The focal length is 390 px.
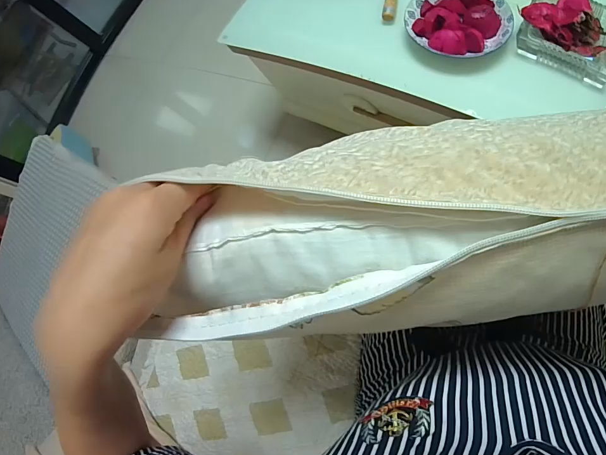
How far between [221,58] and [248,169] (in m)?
1.998

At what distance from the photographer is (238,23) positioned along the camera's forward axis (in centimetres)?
81.9

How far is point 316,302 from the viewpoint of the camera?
205 mm

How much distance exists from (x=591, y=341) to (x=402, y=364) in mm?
283

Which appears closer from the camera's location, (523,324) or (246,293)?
(246,293)

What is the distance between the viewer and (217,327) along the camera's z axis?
224mm

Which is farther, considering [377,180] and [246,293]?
[246,293]

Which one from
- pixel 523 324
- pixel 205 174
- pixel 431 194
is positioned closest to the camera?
pixel 431 194

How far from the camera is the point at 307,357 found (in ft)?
2.049

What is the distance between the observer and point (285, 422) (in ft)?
2.024

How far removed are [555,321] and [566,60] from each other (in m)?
0.430

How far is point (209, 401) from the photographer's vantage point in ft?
2.177

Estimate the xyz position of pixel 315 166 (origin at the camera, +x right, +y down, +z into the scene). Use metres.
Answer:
(0.007, -0.037, 0.233)

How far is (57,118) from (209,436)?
1.952m

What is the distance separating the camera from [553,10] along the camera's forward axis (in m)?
0.495

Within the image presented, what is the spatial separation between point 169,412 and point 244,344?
0.243 meters

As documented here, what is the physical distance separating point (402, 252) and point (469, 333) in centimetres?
35.0

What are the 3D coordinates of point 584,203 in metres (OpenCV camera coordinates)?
(0.139, -0.013, 0.157)

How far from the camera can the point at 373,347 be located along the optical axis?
1.871 ft

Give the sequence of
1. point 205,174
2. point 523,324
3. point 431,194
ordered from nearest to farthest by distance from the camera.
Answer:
point 431,194
point 205,174
point 523,324

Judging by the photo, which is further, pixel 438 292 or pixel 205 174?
pixel 205 174

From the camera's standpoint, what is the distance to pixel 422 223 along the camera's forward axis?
19.2cm

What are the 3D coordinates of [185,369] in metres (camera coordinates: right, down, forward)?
(-0.235, 0.269, 0.698)
